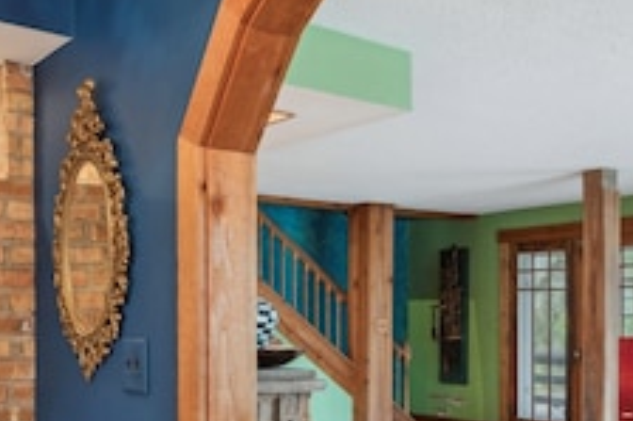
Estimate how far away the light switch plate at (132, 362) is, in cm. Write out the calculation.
Opposite edges: (134, 337), (137, 395)
Actual size ≈ 15.1 cm
Size in pixels = sqrt((137 - 134)^2 + (395 - 337)^2) = 58 px
Focal length ≈ 840 px
Distance = focal length * actual size / size in pixels = 840 * 15.1 / 58 = 218.7 cm
